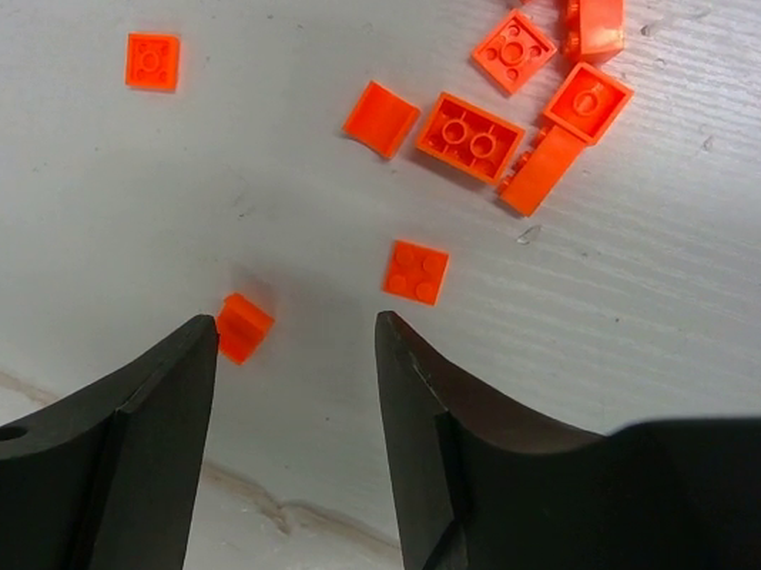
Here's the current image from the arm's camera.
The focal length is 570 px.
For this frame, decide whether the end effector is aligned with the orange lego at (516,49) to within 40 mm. No
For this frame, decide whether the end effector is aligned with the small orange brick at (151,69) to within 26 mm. No
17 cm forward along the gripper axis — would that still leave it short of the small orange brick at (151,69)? No
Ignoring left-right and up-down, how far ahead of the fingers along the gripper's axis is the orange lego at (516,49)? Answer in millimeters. Around 56 mm
